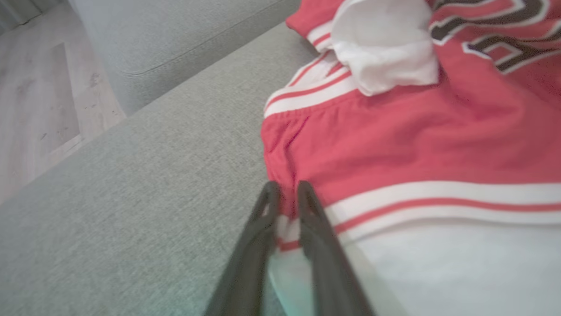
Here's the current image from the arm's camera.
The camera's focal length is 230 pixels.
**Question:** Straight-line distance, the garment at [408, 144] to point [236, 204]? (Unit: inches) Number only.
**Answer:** 3

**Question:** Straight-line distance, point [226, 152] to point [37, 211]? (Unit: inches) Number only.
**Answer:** 6

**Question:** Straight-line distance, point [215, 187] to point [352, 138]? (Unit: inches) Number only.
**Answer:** 3

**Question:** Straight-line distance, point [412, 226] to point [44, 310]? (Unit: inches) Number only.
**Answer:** 7

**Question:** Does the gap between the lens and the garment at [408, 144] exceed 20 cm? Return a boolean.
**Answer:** false

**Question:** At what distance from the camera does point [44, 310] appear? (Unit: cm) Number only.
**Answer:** 10

